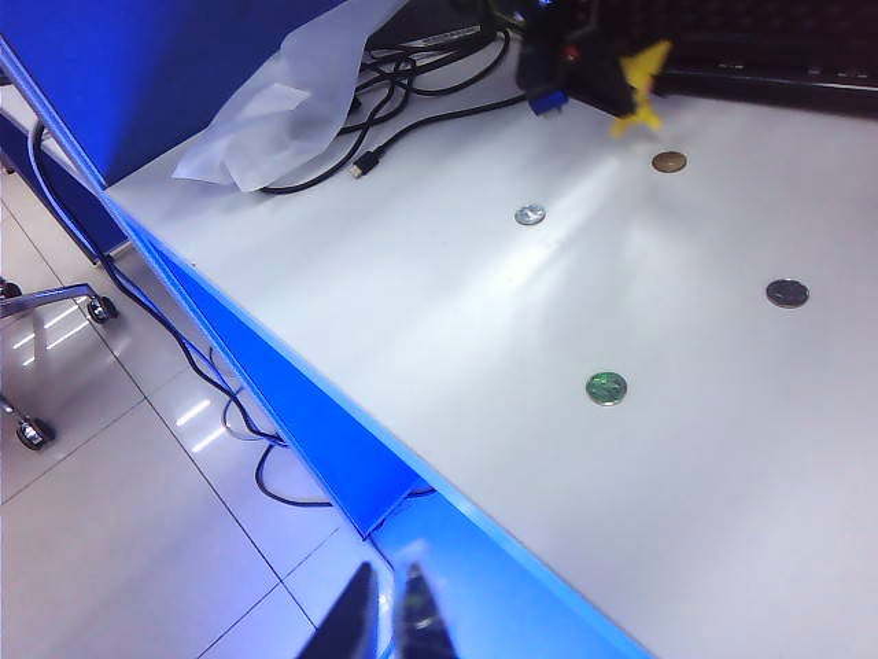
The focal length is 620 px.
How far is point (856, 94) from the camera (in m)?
0.37
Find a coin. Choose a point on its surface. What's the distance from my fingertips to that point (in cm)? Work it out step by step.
Where the fingertips would meet: at (388, 570), depth ≈ 9.6 cm
Coin: at (668, 161), depth ≈ 39.6 cm
Forward = object depth - fingertip depth = 39.6 - 9.6 = 30.0 cm
Right of the fingertips ≈ 14.9 cm
Down from the fingertips ≈ -14.2 cm
Straight-line distance = √(forward² + right² + down²) = √(30.0² + 14.9² + (-14.2)²) = 36.4 cm
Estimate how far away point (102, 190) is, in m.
0.53
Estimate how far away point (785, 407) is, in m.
0.27
